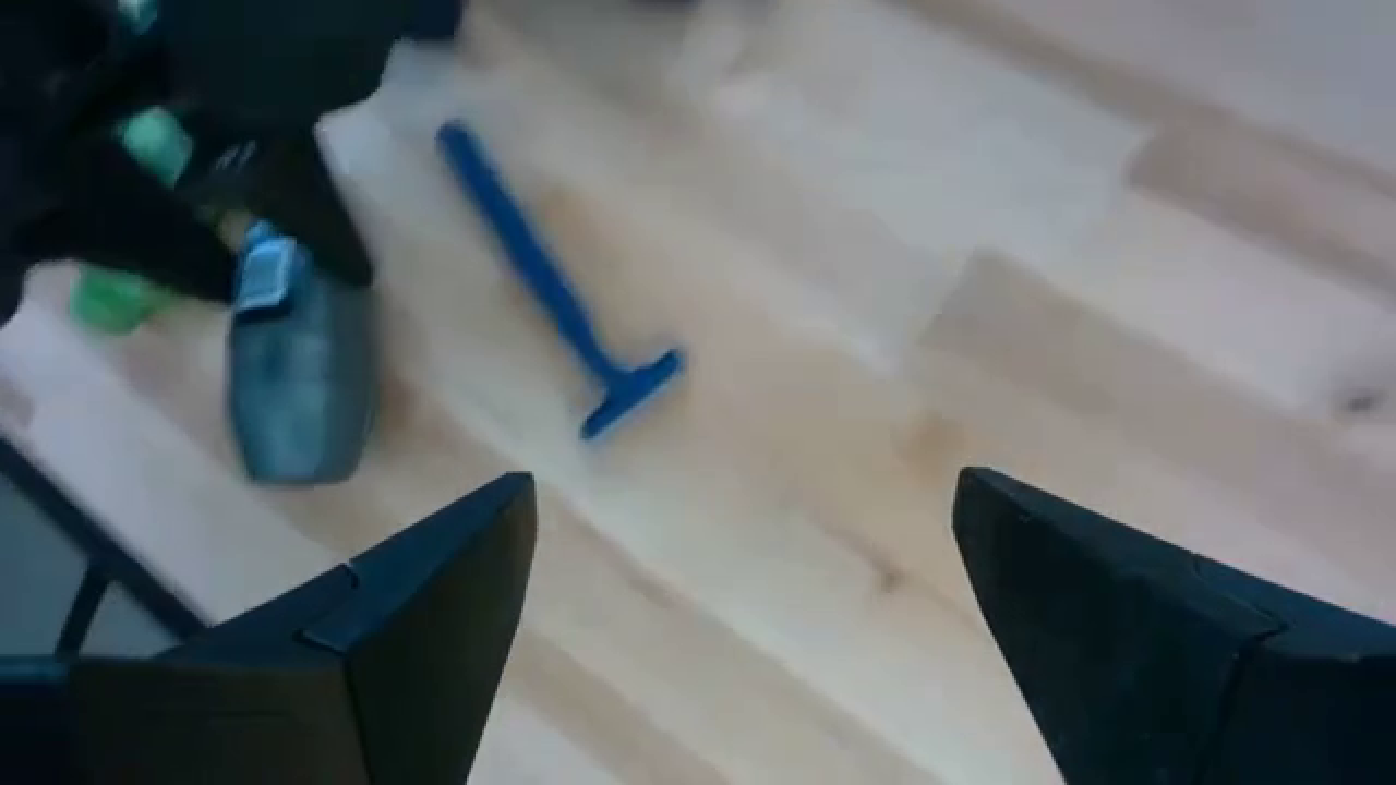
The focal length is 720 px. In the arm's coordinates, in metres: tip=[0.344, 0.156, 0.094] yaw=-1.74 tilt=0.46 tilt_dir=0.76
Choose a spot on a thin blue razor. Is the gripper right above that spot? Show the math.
Thin blue razor: pixel (552, 278)
Where the gripper would land: (863, 426)
Error right in the picture ≈ -0.094 m
Error up in the picture ≈ 0.043 m
Picture right, in the arm's axes = (cos(yaw), sin(yaw)) = (cos(-1.74), sin(-1.74)) = (-0.168, -0.986)
Picture up, in the arm's axes = (-sin(yaw), cos(yaw)) = (0.986, -0.168)
Move = error right × picture right + error up × picture up = -0.094 × (-0.168, -0.986) + 0.043 × (0.986, -0.168) = (0.058, 0.085) m
Goal = tip + move = (0.344, 0.156) + (0.058, 0.085) = (0.402, 0.241) m
Distance to move = √(0.058² + 0.085²) = 0.103 m
Lined up (within 0.02 m)? 0.103 ≥ 0.02, so no
